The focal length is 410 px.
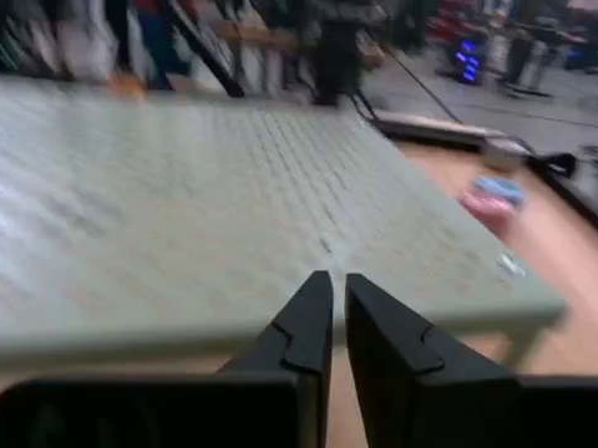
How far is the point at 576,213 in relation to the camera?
21.33 inches

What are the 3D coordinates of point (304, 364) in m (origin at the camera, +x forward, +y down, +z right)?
(0.061, 0.021, 0.001)

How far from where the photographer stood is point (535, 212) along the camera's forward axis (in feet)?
1.733

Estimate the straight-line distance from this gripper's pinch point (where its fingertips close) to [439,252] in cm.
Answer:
7.3

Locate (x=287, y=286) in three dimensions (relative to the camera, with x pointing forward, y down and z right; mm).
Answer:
(136, 21, -4)

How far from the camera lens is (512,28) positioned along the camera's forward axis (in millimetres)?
5066

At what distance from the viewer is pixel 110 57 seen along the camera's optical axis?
2.177 feet

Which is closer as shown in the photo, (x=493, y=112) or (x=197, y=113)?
(x=197, y=113)

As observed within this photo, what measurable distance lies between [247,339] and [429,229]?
3.95 inches

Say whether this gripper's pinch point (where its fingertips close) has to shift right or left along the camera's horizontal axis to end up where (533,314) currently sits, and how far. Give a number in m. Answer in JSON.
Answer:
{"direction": "right", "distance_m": 0.073}

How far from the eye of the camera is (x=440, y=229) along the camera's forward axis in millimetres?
181

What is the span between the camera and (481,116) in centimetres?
422.8

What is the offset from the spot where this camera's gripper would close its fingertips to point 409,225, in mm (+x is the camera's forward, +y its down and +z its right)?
(72, -17, 38)

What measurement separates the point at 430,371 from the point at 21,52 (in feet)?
2.967

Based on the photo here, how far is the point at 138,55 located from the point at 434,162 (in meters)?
0.537

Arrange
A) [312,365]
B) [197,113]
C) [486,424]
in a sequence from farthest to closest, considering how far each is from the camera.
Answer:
[197,113] → [312,365] → [486,424]

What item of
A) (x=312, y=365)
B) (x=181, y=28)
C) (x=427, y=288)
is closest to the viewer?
(x=312, y=365)

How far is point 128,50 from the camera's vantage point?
67.6 cm

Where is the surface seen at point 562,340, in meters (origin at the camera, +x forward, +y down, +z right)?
(0.318, 0.093, 0.210)

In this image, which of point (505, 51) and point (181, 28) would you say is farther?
point (505, 51)

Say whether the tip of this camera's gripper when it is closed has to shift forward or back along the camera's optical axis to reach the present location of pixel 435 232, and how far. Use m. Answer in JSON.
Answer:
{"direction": "forward", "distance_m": 0.070}

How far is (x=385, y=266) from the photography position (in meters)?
0.152

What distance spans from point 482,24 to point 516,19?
395mm

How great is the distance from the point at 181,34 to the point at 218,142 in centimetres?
52.2

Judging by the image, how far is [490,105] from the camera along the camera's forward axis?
462.5 cm

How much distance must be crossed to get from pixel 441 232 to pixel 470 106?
493.6 centimetres
